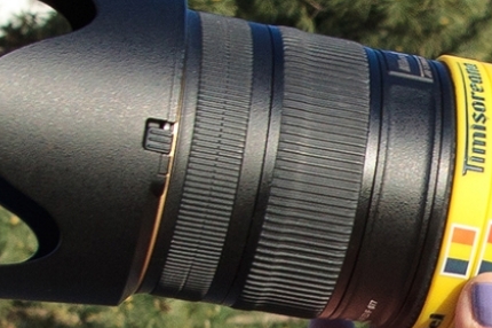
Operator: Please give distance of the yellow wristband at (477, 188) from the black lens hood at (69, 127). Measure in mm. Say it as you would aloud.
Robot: One hundred twenty-six millimetres
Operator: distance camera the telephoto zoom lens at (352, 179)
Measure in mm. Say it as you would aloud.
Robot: Five hundred sixty-nine millimetres
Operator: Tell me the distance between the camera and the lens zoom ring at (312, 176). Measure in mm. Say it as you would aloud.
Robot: Five hundred sixty-six millimetres
